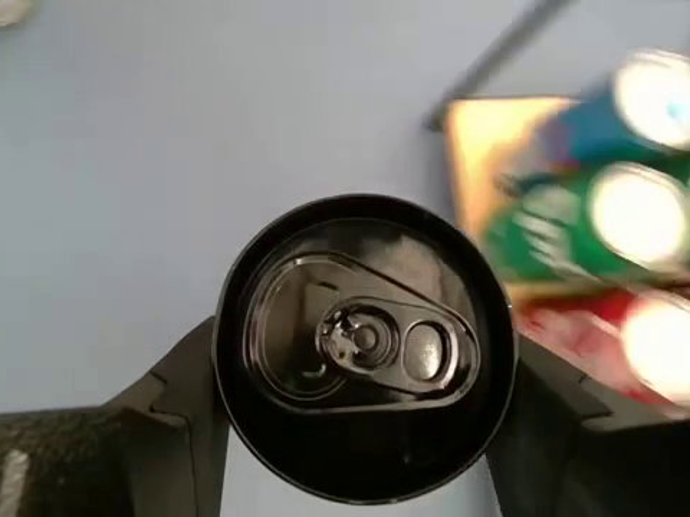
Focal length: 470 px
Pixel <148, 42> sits 369 mm from the camera.
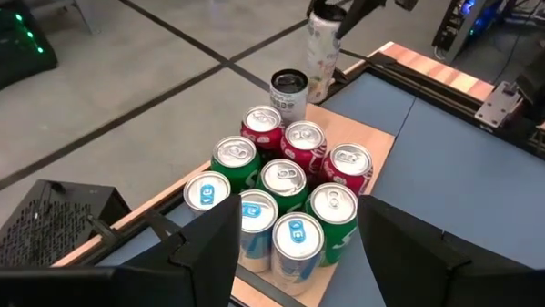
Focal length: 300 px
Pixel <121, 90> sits 1934 mm from the camera.
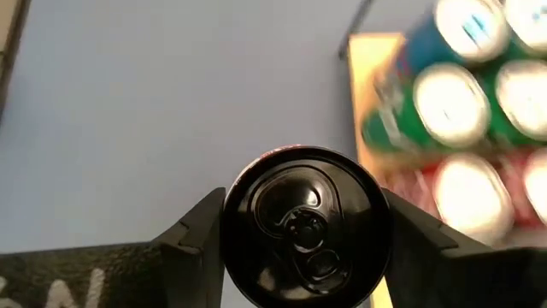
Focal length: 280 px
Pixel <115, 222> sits 352 mm from the camera.
